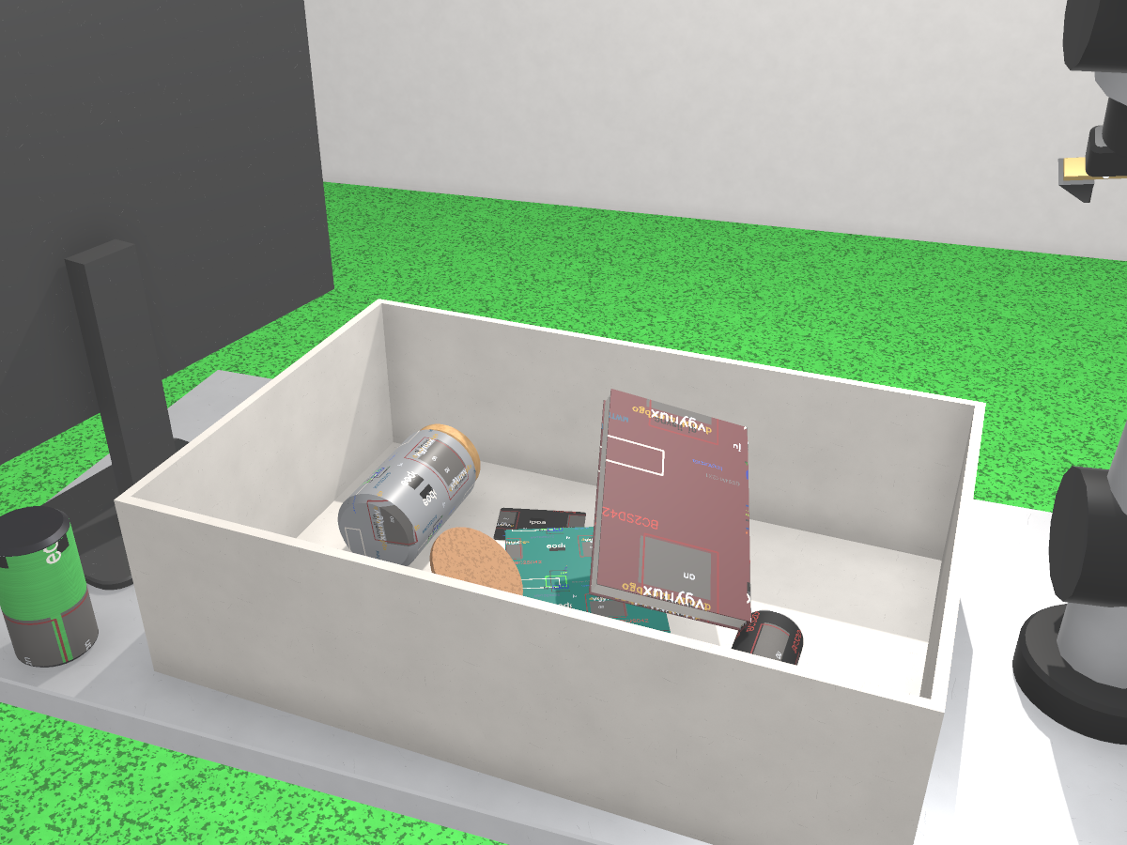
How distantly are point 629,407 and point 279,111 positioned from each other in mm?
493

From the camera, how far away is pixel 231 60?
1.07 meters

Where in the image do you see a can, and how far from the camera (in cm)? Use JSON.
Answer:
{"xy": [44, 588], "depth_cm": 89.2}

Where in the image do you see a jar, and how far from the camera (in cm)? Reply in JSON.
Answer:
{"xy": [409, 495], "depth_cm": 101.6}

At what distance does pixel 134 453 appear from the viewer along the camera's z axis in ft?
3.47

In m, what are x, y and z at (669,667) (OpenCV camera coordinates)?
(0.067, 0.156, 0.718)

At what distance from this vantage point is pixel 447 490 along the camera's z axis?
1.06 metres

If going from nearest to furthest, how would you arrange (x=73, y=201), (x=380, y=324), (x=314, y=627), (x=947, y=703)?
1. (x=314, y=627)
2. (x=947, y=703)
3. (x=73, y=201)
4. (x=380, y=324)

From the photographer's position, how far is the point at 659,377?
1.08 meters

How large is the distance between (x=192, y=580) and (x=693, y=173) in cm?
364.5

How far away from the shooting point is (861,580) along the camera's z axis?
1.03 m

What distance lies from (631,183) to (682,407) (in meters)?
3.38

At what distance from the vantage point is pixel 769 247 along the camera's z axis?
407.8 cm

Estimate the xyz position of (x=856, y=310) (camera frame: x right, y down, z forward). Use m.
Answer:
(0.937, -0.359, 3.605)

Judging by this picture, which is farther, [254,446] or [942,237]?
[942,237]

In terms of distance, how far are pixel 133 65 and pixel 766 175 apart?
3.45 metres

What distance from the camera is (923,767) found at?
681mm

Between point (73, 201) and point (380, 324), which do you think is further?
point (380, 324)

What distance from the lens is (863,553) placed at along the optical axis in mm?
1068
